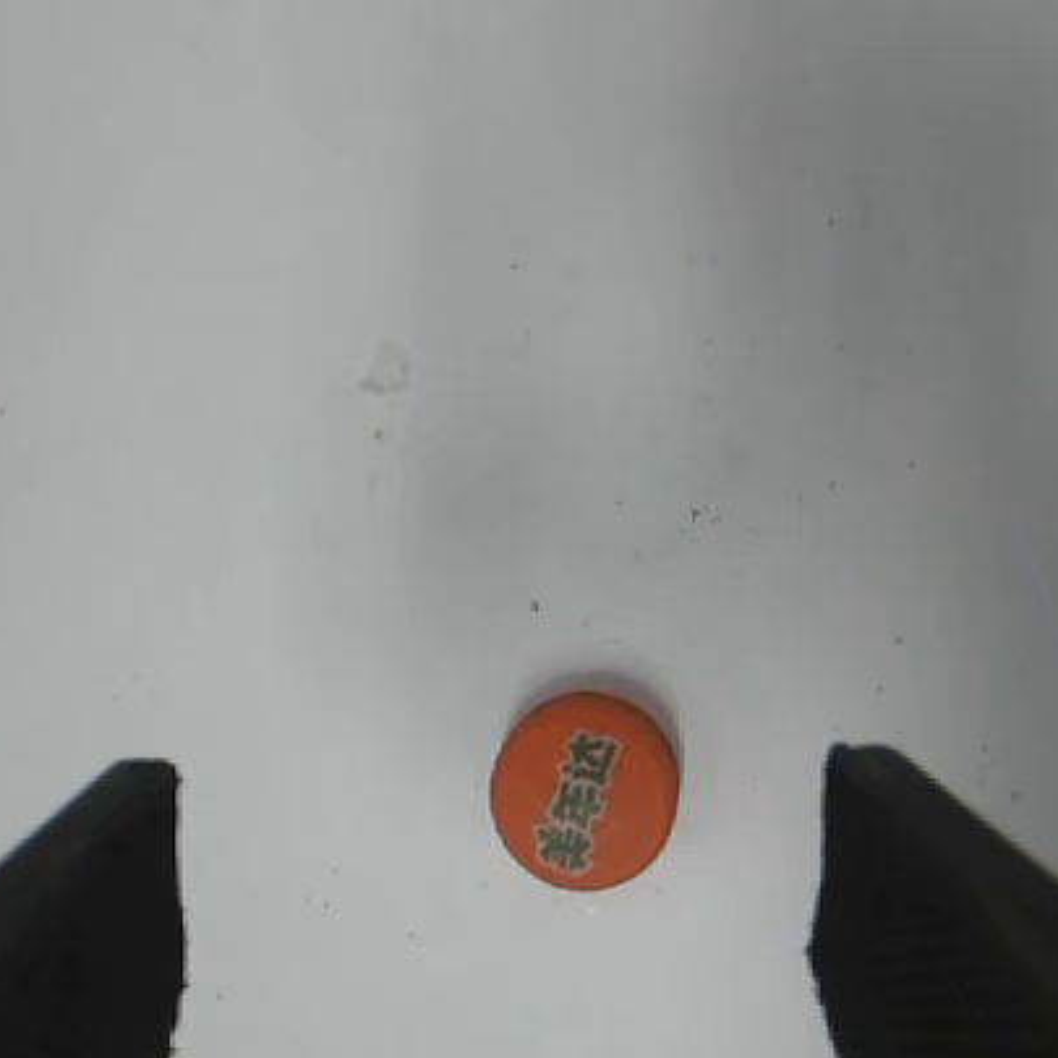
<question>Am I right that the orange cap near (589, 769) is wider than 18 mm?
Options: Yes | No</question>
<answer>Yes</answer>
